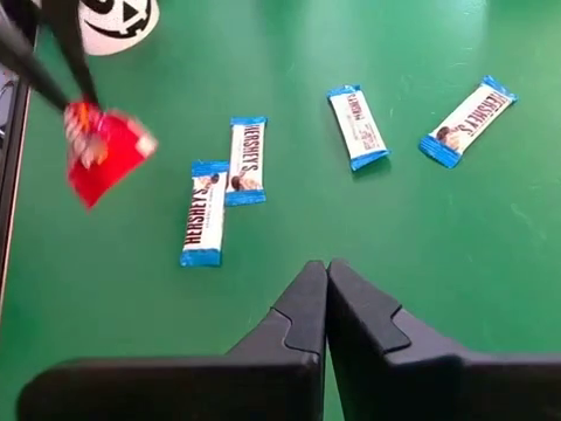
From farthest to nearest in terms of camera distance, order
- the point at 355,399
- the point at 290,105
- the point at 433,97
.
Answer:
the point at 290,105
the point at 433,97
the point at 355,399

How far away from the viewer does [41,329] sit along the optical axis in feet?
0.976

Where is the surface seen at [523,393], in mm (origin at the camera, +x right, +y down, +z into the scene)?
(22, 17, 34)

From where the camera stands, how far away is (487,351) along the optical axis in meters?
0.227

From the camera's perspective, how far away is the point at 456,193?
281 millimetres

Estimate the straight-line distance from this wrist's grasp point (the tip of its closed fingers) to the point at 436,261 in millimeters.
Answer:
180

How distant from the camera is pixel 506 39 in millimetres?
344

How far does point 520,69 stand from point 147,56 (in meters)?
0.386

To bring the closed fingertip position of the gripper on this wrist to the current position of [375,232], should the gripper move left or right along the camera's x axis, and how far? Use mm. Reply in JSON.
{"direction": "right", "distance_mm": 57}

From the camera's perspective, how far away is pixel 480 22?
36.1cm

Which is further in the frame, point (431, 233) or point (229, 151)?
point (229, 151)

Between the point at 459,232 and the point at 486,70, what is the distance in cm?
16.5

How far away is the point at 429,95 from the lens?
13.02 inches

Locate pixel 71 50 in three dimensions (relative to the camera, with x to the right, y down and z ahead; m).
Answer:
(-0.125, -0.096, 0.229)

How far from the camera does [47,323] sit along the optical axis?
29.9cm

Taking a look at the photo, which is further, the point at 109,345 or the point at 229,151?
the point at 229,151

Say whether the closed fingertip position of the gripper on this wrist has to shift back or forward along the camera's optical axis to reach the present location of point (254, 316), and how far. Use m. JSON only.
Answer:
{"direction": "forward", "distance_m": 0.159}

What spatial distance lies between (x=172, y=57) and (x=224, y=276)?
27.5 centimetres

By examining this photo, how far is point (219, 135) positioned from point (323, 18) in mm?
181

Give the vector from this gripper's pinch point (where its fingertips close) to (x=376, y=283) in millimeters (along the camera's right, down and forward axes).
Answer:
(53, 32, 153)

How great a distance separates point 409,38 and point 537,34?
4.48 inches

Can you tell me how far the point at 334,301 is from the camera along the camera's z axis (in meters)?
0.084

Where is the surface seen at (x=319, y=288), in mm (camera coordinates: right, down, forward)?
(9, 17, 84)

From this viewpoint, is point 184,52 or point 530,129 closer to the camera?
point 530,129

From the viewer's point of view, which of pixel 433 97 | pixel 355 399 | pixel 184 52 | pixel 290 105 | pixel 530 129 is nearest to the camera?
pixel 355 399

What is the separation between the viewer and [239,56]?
0.407m

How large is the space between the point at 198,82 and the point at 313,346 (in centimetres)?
38.4
